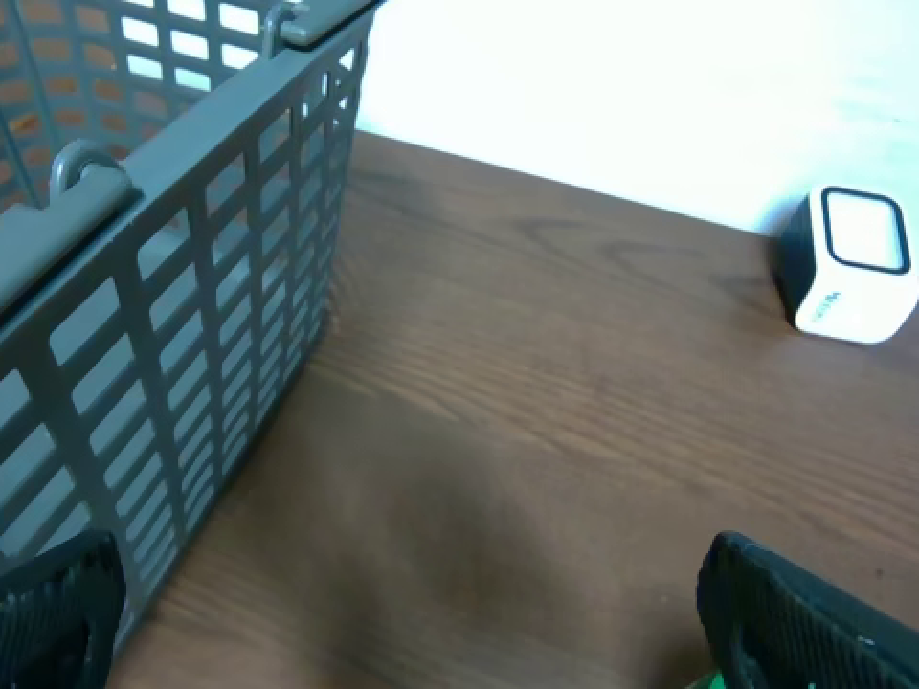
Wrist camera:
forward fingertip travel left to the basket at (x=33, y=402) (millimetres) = 58
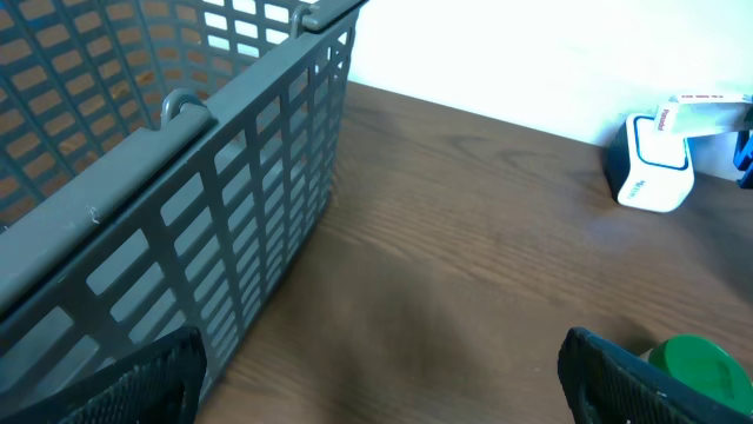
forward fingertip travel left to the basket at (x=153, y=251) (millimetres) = 60
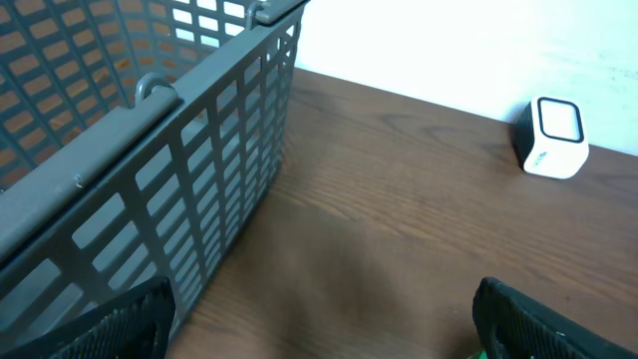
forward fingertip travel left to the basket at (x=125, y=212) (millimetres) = 57
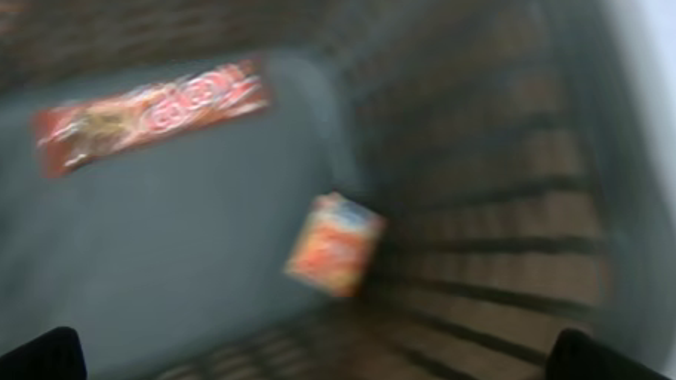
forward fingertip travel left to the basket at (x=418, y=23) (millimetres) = 275
